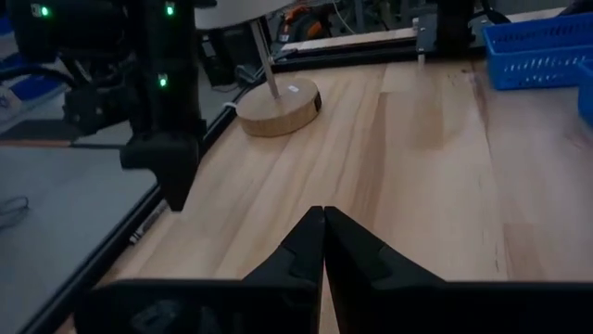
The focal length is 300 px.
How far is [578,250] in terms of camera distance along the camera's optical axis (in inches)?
9.12

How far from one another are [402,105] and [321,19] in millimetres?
1934

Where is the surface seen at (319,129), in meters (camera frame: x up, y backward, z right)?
(0.060, -0.450, 0.031)

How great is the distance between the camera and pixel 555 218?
25.6 centimetres

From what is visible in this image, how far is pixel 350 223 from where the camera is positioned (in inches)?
3.53

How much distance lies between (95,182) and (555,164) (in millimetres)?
2446

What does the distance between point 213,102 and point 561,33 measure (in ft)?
8.33

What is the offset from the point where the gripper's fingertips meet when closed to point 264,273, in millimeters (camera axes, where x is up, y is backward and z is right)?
(-2, 48, -17)

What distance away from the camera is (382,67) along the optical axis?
56.5 cm

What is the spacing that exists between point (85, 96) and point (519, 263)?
38.1 centimetres

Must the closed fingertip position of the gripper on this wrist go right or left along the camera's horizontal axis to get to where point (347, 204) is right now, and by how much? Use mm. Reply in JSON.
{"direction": "right", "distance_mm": 43}

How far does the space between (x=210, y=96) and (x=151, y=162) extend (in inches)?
107.64

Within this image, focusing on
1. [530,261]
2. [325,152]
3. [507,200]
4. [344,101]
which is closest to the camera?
[530,261]

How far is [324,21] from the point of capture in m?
2.13

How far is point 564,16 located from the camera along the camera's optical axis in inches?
16.73

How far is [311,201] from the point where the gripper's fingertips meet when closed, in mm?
230

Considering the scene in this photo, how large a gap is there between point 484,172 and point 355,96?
24.9 centimetres

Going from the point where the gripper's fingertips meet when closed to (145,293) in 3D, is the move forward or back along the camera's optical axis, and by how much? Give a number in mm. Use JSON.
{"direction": "back", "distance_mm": 75}

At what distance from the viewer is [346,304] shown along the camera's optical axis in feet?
0.25

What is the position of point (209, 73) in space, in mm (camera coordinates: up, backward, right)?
(936, -2918, -865)

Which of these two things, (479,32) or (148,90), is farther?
(479,32)

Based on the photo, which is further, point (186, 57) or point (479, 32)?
point (479, 32)

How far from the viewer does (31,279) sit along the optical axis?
149.9cm

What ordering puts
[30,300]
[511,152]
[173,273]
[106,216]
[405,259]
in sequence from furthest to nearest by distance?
[106,216], [30,300], [511,152], [173,273], [405,259]

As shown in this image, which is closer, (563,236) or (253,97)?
(563,236)

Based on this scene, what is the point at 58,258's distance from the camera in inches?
61.82

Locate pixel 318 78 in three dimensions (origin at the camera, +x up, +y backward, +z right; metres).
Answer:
(0.180, -0.590, 0.039)
